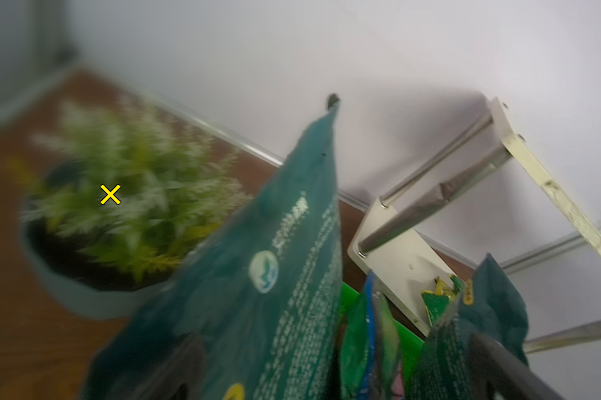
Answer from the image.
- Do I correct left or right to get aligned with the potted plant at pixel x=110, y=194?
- left
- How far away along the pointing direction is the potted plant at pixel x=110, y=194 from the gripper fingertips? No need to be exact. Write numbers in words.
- four inches
